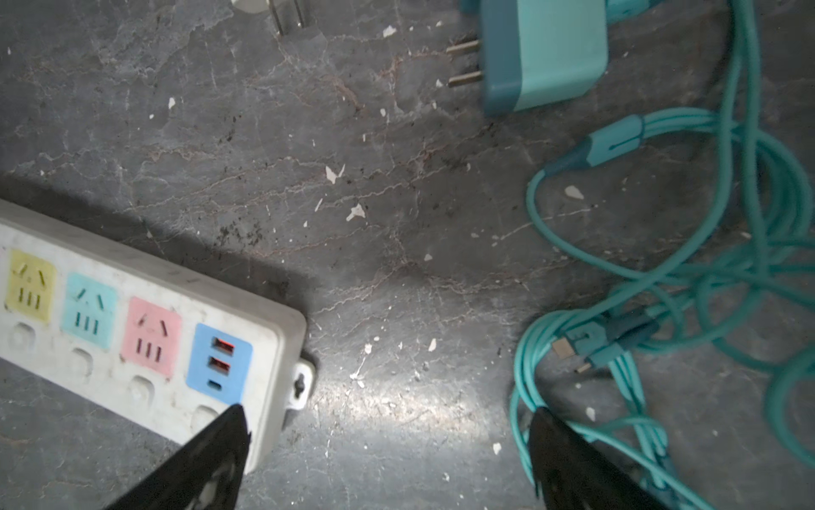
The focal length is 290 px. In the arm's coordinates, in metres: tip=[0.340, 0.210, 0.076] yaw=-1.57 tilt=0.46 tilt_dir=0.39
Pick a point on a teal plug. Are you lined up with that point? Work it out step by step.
Teal plug: pixel (546, 58)
Spot straight below the gripper: (409, 346)
Offset right in the image ≈ 0.059 m
Offset up in the image ≈ 0.123 m
Image right, in the arm's axes = (cos(yaw), sin(yaw)) = (cos(-1.57), sin(-1.57)) = (0.001, -1.000)
Image up, in the arm's axes = (-sin(yaw), cos(yaw)) = (1.000, 0.001)
Move = offset right × image right + offset up × image up = 0.059 × (0.001, -1.000) + 0.123 × (1.000, 0.001) = (0.123, -0.059) m
Target = tip + move = (0.340, 0.210) + (0.123, -0.059) = (0.463, 0.151) m
Length of the move = √(0.123² + (-0.059)²) = 0.136 m
Lined up (within 0.02 m)? 0.136 ≥ 0.02, so no
